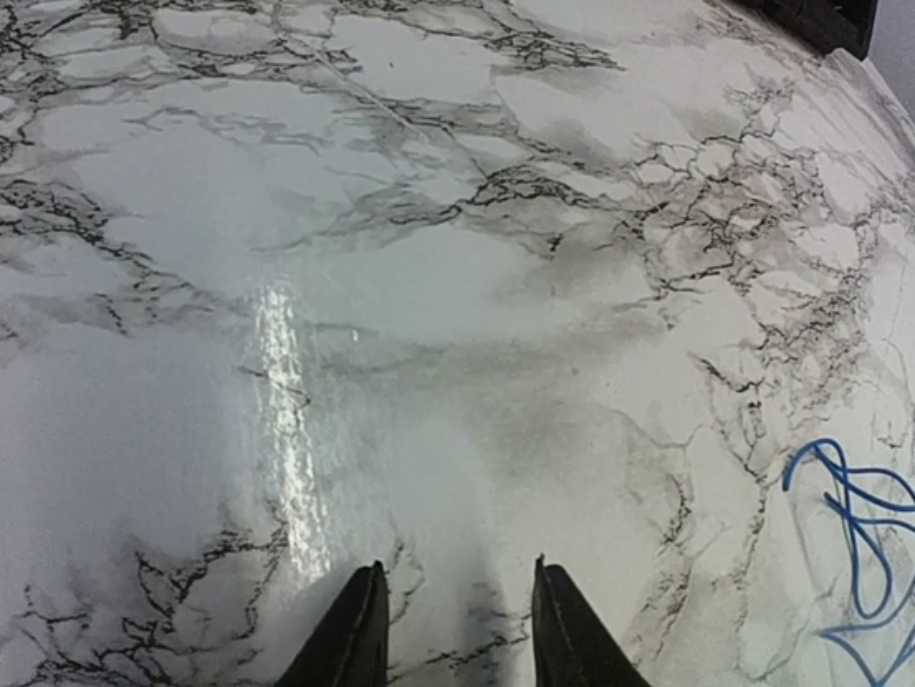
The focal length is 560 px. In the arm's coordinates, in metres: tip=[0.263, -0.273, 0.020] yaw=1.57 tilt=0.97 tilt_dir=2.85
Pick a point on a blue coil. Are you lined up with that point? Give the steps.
Blue coil: at (877, 616)
Where the gripper would land, going straight down: (436, 589)
Offset right in the picture ≈ 0.173 m
Offset up in the picture ≈ -0.035 m
Picture right, in the arm's axes = (cos(yaw), sin(yaw)) = (cos(1.57), sin(1.57)) = (0.001, 1.000)
Picture up, in the arm's axes = (-sin(yaw), cos(yaw)) = (-1.000, 0.001)
Move = offset right × picture right + offset up × picture up = 0.173 × (0.001, 1.000) + (-0.035) × (-1.000, 0.001) = (0.035, 0.173) m
New position = tip + move = (0.263, -0.273) + (0.035, 0.173) = (0.298, -0.100) m
Distance to move = √(0.035² + 0.173²) = 0.177 m
Lined up (within 0.02 m)? 0.177 ≥ 0.02, so no
